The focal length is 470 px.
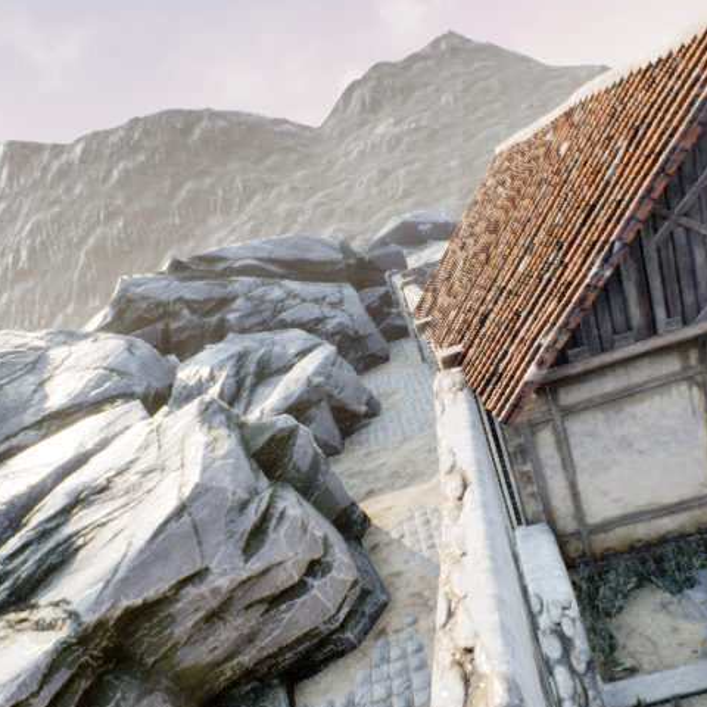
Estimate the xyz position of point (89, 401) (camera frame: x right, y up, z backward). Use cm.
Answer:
(-713, -132, -1248)

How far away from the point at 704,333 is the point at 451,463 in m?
3.52

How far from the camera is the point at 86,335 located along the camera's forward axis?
16594 millimetres

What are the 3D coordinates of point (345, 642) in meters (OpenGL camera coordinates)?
(-0.12, -4.02, -6.24)

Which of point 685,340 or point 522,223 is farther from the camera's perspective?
point 522,223

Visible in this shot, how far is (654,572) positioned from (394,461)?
20.2 ft

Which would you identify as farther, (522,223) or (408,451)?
(408,451)

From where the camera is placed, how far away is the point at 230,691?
5.80 m

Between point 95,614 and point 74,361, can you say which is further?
point 74,361

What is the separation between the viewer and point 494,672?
221cm

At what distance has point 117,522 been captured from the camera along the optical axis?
6416 mm

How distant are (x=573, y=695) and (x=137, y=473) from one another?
248 inches

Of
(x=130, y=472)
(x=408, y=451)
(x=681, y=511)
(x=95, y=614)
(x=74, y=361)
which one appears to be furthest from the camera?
(x=74, y=361)

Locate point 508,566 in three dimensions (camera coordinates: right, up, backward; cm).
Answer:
(126, -174, -374)

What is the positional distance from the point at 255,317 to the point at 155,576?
15.8 m

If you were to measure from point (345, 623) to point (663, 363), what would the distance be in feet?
17.6

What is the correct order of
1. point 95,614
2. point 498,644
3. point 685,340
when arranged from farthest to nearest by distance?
point 685,340 → point 95,614 → point 498,644

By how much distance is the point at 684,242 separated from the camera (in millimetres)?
5107

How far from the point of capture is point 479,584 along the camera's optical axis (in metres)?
2.82

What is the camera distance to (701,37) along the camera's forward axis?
15.8 ft

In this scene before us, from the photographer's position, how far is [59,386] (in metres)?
13.5

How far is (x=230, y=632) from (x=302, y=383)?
27.0 ft

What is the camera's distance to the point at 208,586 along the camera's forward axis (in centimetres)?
538
